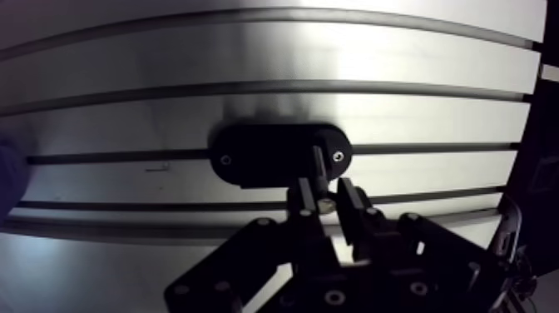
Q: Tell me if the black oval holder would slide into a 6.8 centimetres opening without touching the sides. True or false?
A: True.
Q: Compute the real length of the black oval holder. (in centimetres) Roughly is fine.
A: I'd put the black oval holder at 10 centimetres.
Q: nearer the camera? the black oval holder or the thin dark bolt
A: It's the thin dark bolt.
